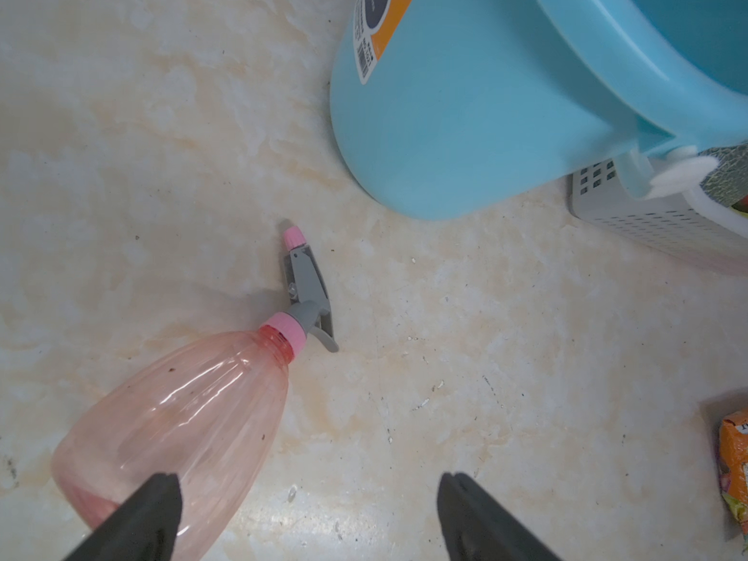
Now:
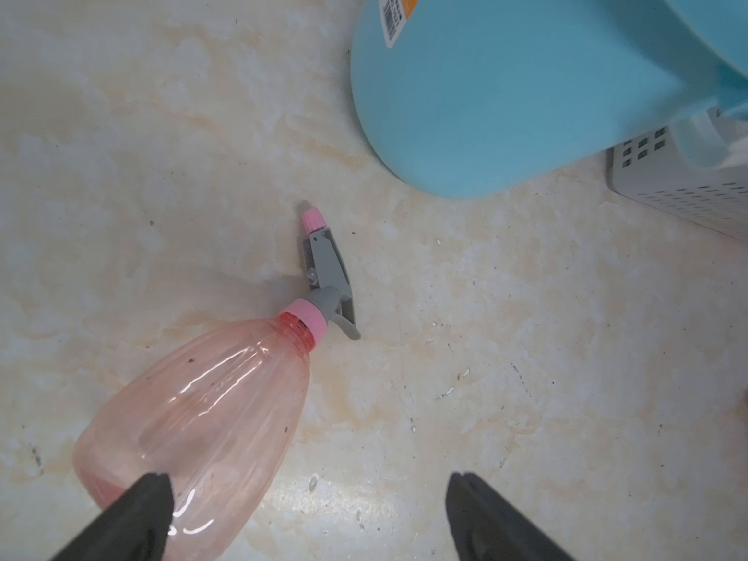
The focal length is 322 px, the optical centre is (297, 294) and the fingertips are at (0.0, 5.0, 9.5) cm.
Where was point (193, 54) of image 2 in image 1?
[181, 81]
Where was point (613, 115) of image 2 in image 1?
[558, 152]
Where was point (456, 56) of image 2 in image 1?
[420, 94]
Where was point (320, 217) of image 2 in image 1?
[301, 234]
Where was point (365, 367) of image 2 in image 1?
[344, 379]
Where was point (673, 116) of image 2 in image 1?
[608, 153]
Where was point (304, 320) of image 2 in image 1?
[284, 332]
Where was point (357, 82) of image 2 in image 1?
[336, 112]
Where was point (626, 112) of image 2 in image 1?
[568, 149]
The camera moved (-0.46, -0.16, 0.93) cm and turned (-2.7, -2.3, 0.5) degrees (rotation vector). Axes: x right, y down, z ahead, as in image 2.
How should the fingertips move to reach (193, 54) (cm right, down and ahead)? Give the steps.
Same point in image 1: (181, 81)
Lens distortion: small
Without the rotation = (181, 81) rotated by (2.7, 2.3, -0.5) degrees = (190, 63)
Shift in y = 63 - 54 = 9 px, too small to triangulate
Estimated depth ~ 22.1 cm
Right of the camera ~ -7.2 cm
Down from the camera ~ -15.4 cm
From the fingertips = (right, down, depth) - fingertips = (-7.2, -15.4, 22.1) - (0.0, 5.0, 9.5) = (-7.2, -20.4, 12.6) cm
Between the fingers? no
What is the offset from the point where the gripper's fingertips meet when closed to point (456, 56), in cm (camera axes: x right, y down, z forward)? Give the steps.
Same point in image 1: (420, 94)
Lens distortion: small
Without the rotation = (420, 94) rotated by (2.7, 2.3, -0.5) degrees = (437, 68)
Shift in x = 437 - 456 = -19 px
Pixels from centre = 437 - 297 = 140 px
Depth = (focal length * move right - pixels from centre * move ahead) / shift = (322 * (-0.46) - 140 * 0.93) / (-19) = (-148.12 - 130.2) / (-19) = -278.32 / (-19) = 14.6 cm
Right of the camera ~ 7.2 cm
Down from the camera ~ -10.1 cm
From the fingertips = (right, down, depth) - fingertips = (7.2, -10.1, 14.6) - (0.0, 5.0, 9.5) = (7.2, -15.1, 5.1) cm
Between the fingers? no
